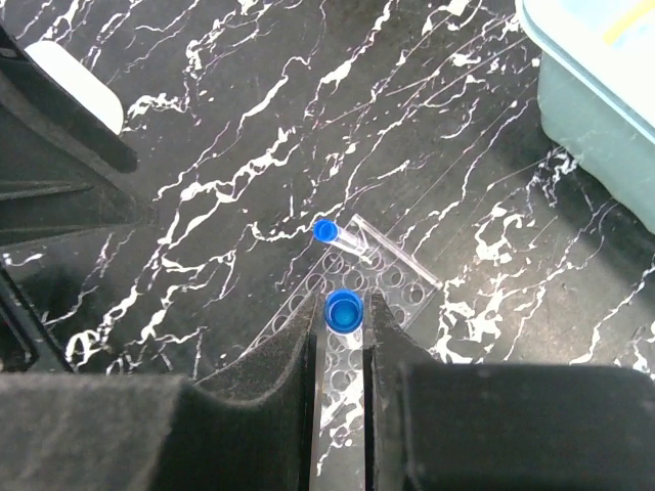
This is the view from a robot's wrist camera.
1. How far is the spot at (363, 233) from where the picture was taken in inches? Round it. Leave out the unit.
13
2. What depth would a depth sensor at the camera report for the spot at (303, 23) in inches? Round it. Leave out the unit.
15
3. Which one is more distant from the lens: the spot at (292, 178) or the spot at (7, 318)?
spot at (7, 318)
4. Is the distance from the camera to the spot at (263, 369) greater than the distance to the spot at (415, 121)? Answer yes or no.
No
5. depth from camera for the spot at (264, 140)
I need it in inches. Round it. Leave out the unit.
15
